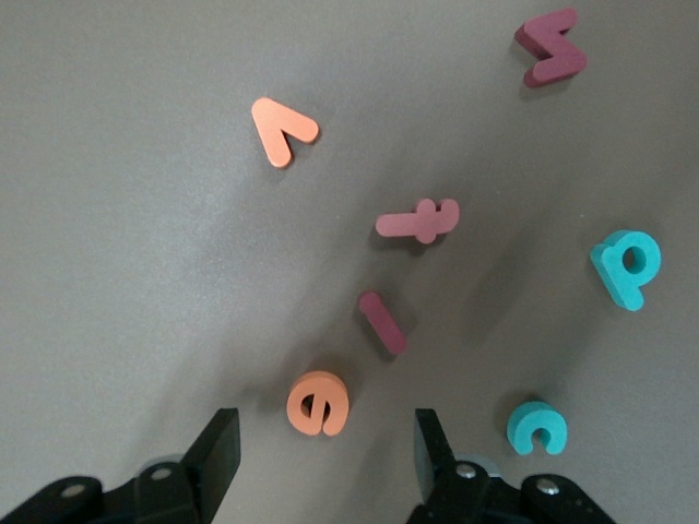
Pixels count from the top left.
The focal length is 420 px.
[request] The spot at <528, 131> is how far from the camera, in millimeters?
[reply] 172 millimeters
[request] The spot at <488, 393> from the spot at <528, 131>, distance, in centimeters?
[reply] 11.2 centimeters
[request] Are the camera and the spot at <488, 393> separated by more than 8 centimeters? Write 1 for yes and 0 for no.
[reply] 1
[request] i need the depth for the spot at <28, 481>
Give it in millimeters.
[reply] 173 millimeters
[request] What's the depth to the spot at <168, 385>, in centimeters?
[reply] 17.3 centimeters
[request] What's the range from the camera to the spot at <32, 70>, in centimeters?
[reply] 15.5 centimeters
